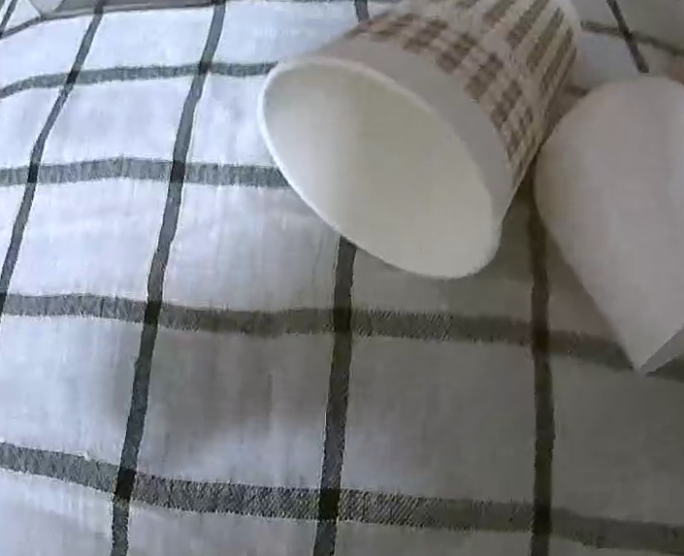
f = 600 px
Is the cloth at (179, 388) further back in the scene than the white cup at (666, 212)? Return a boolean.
true
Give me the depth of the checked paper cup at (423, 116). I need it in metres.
I'd say 0.128m.
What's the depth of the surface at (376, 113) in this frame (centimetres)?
I'd estimate 13.6cm.
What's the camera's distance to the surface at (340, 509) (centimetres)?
Roughly 15.1cm from the viewpoint.
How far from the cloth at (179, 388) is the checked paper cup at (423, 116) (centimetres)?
Somewhere around 10.3cm.
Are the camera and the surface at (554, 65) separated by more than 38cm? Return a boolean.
false
